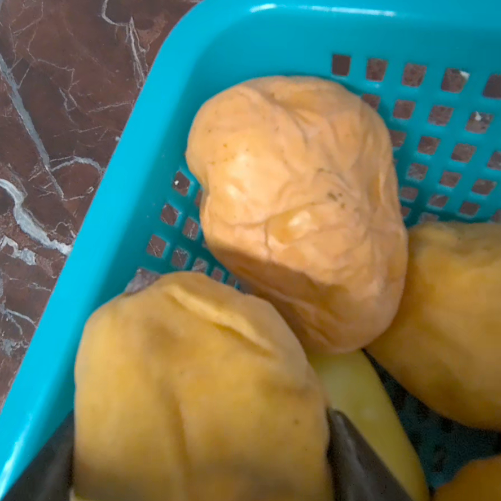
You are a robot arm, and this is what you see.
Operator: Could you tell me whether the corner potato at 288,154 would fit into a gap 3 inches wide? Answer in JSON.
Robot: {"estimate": true}
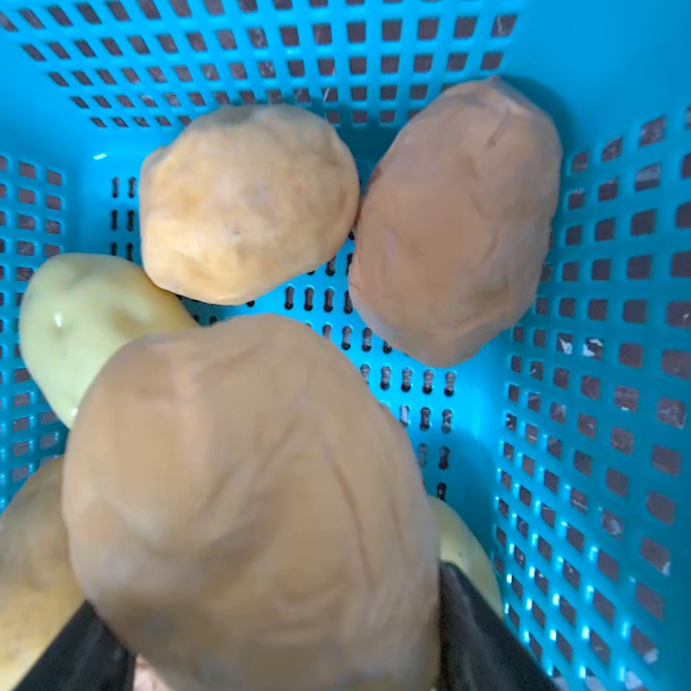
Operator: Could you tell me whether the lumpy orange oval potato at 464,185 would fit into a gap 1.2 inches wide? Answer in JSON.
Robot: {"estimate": false}
